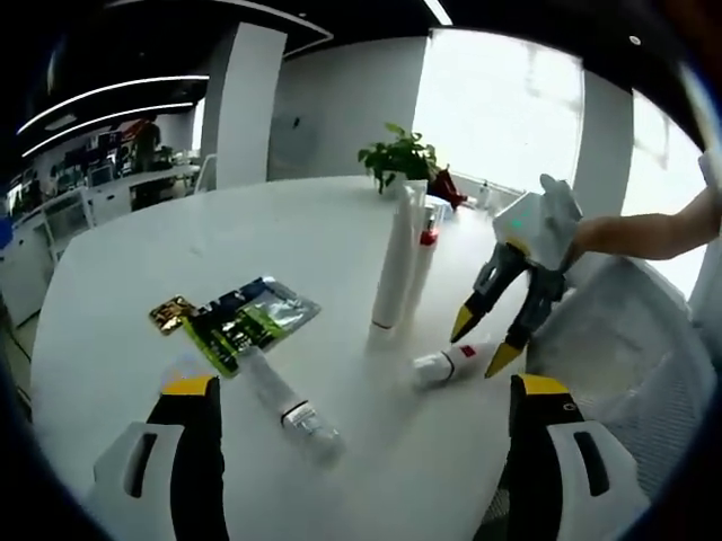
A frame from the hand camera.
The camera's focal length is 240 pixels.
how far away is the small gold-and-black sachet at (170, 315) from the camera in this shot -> 0.240 m
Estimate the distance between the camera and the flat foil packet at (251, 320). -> 0.268 m
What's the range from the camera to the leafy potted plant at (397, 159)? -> 0.932 m
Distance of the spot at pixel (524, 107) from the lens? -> 1.548 m
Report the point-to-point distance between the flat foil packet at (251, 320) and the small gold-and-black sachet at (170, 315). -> 0.125 m
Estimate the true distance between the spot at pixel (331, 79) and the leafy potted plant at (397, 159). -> 2.538 m
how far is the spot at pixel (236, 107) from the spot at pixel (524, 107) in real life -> 3.055 m
